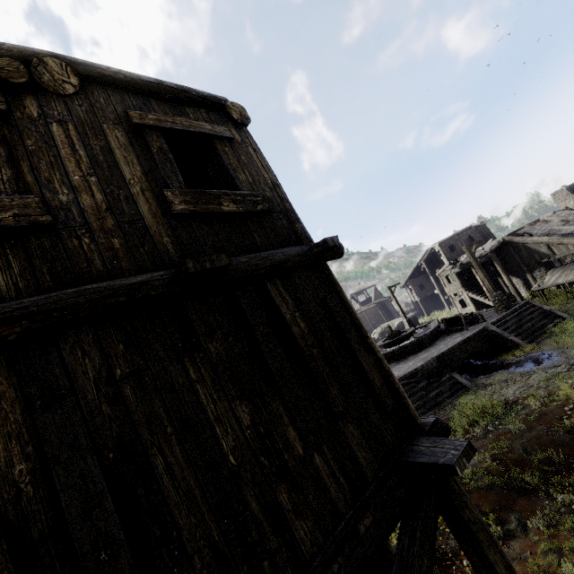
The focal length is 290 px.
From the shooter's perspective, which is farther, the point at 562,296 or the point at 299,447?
the point at 562,296

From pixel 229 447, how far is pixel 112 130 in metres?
3.45

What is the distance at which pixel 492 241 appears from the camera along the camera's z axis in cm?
2622

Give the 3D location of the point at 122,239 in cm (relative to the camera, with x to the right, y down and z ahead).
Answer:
(-154, -44, 268)

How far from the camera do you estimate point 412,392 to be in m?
14.1

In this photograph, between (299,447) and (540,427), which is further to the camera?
(540,427)

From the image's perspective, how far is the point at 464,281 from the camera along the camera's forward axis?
94.7 feet

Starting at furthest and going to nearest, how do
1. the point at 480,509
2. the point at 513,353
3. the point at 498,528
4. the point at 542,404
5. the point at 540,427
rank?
the point at 513,353, the point at 542,404, the point at 540,427, the point at 480,509, the point at 498,528

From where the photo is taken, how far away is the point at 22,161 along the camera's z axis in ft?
8.29

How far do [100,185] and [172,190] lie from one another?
0.66 metres

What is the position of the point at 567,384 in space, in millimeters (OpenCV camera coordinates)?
(9735, 3380, 9969)

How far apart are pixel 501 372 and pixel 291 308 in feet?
49.8

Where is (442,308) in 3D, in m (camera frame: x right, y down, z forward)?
(23.53, 3.19, 43.41)

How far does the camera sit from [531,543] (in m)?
6.21

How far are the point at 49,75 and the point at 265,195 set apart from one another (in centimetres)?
258

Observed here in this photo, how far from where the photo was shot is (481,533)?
11.0 feet

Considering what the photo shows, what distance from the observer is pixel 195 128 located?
12.2ft

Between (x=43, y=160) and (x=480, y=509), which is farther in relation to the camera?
(x=480, y=509)

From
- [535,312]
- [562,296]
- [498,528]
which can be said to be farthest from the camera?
[562,296]

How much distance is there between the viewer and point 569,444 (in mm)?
8367

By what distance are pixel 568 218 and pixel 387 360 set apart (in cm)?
2100

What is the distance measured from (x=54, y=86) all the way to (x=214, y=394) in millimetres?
3515

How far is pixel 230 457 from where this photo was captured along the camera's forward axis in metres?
2.33
